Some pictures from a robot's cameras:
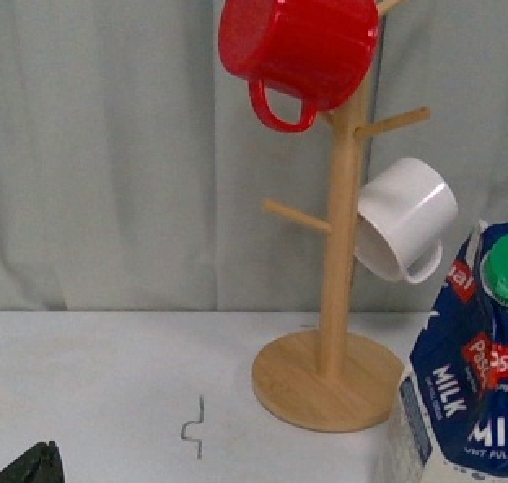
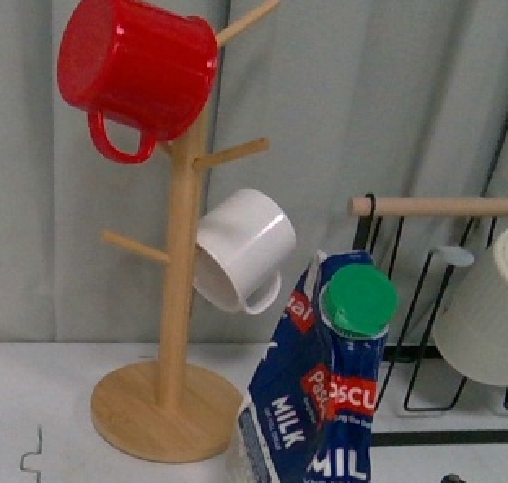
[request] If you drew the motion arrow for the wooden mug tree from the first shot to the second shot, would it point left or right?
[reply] left
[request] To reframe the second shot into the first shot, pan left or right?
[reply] left
